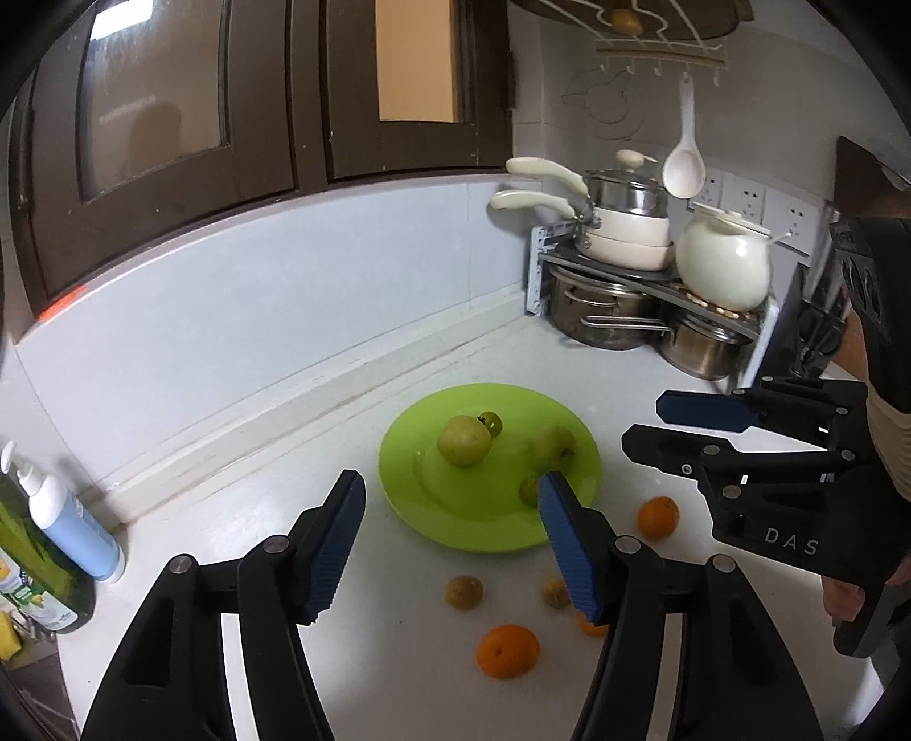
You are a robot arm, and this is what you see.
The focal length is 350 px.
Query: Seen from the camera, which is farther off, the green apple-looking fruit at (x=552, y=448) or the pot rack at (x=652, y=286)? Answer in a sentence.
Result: In this photo, of the green apple-looking fruit at (x=552, y=448) and the pot rack at (x=652, y=286), the more distant one is the pot rack.
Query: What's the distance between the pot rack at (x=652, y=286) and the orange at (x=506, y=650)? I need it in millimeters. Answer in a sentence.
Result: A string stretched from the pot rack at (x=652, y=286) to the orange at (x=506, y=650) would measure 477 millimeters.
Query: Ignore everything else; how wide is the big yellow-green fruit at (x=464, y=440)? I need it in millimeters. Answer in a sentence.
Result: Edge to edge, the big yellow-green fruit at (x=464, y=440) spans 48 millimeters.
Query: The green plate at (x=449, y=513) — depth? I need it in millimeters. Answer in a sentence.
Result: The distance from the camera to the green plate at (x=449, y=513) is 298 millimeters.
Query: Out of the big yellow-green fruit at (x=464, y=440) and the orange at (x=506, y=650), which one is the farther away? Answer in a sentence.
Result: Depth comparison of the big yellow-green fruit at (x=464, y=440) and the orange at (x=506, y=650): the farther is the big yellow-green fruit.
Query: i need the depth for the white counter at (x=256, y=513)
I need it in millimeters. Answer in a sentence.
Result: The z-distance from the camera to the white counter at (x=256, y=513) is 303 millimeters.
